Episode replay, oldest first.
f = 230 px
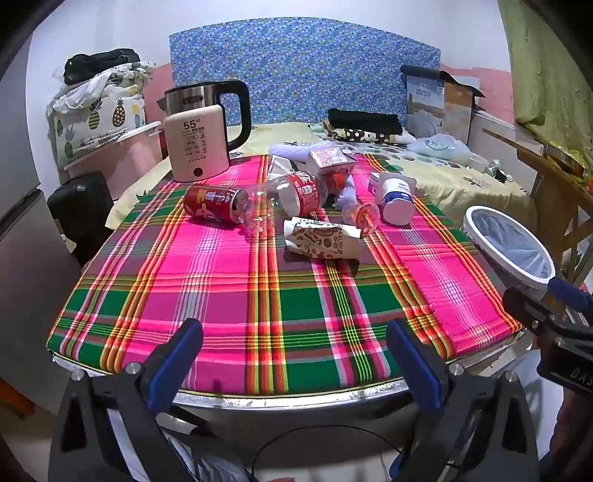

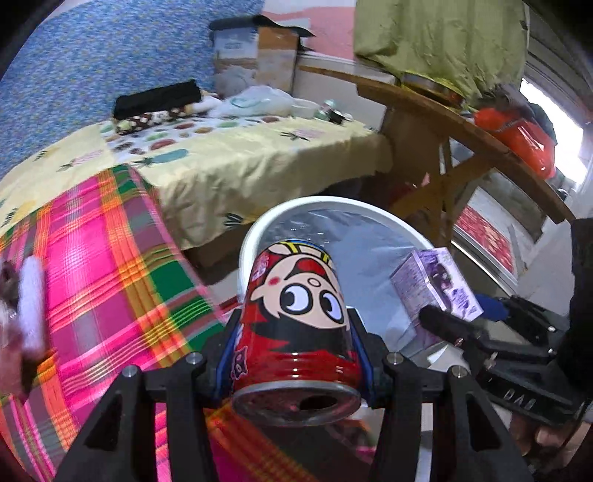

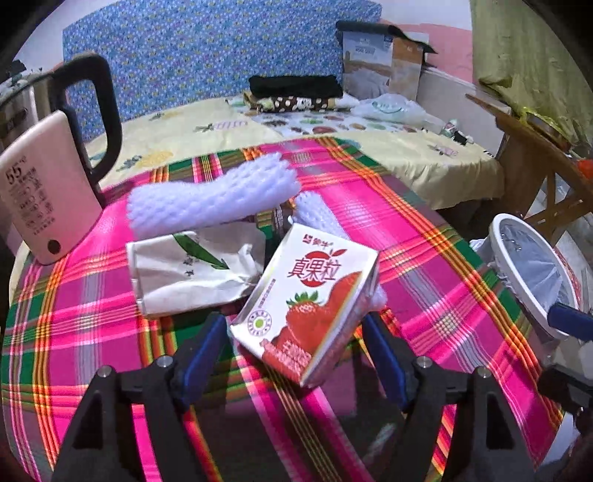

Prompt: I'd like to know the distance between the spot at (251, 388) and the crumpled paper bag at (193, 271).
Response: ~76 millimeters

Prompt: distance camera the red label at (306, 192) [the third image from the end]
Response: ~268 millimeters

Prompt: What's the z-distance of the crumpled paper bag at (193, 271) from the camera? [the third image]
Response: ~124 millimeters

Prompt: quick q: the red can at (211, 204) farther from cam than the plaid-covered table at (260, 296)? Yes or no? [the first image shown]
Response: yes

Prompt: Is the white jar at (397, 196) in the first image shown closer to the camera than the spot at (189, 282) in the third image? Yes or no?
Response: no

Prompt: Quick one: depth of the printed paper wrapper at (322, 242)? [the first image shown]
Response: ~225 millimeters

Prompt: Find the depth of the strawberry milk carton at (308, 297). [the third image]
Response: ~102 millimeters

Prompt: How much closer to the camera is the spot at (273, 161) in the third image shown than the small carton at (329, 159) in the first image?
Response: 180 millimeters

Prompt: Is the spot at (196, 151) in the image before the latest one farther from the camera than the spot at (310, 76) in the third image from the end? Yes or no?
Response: no

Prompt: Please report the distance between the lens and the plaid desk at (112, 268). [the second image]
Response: ~170 millimeters

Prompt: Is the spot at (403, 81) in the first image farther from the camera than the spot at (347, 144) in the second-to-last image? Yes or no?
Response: yes

